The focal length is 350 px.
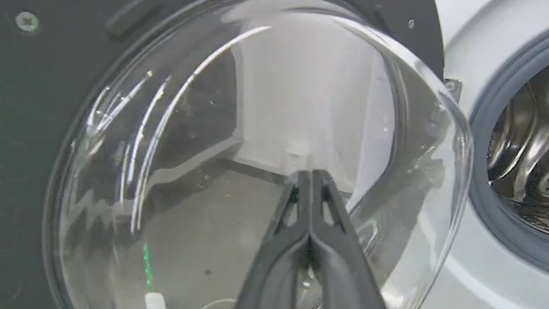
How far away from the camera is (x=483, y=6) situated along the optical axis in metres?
0.352

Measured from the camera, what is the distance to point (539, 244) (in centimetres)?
40.8

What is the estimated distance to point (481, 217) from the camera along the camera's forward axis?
0.440 meters

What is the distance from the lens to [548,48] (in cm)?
34.0

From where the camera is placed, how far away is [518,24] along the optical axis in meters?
0.352

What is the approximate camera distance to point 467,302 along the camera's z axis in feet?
1.537

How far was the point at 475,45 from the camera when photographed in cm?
38.1

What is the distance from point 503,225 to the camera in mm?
424

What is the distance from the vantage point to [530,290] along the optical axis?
42.9 cm
